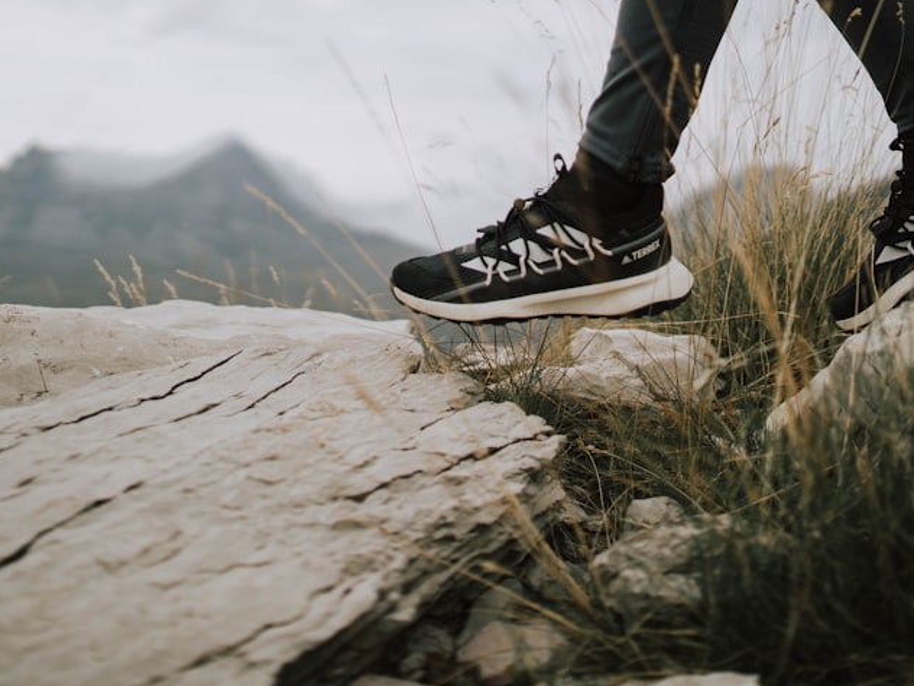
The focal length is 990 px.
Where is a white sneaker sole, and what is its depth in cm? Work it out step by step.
Location: (570, 298)
Opposite edges: (402, 304), (689, 290)
Apparent size = √((689 - 402)² + (304 - 290)²) = 287 px
Real size ≈ 27.8 cm
Depth = focal length × real size / apparent size = 990 × 27.8 / 287 = 95.9 cm
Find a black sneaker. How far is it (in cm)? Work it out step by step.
Location: (550, 265)
Opposite edges: (391, 282), (668, 251)
Apparent size = √((668 - 391)² + (282 - 251)²) = 279 px
Real size ≈ 27.2 cm
Depth = focal length × real size / apparent size = 990 × 27.2 / 279 = 96.5 cm
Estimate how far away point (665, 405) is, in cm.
95.5
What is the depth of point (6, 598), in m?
0.659
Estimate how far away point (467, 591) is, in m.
0.774
